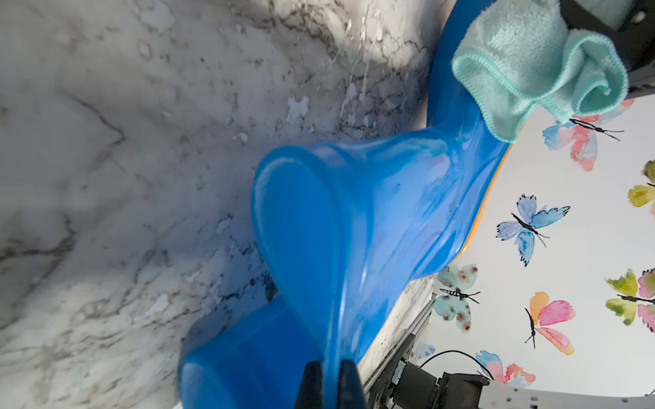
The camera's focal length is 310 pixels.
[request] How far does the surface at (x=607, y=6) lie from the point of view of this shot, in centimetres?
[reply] The depth is 18.5cm.
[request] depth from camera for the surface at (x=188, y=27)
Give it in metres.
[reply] Around 0.089m.
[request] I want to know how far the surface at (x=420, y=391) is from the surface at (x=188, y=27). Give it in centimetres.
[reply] I get 53.6cm.
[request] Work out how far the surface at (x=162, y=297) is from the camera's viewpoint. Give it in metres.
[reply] Estimated at 0.109m.
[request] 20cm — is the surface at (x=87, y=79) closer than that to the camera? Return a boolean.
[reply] true
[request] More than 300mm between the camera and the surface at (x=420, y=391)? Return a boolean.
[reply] true
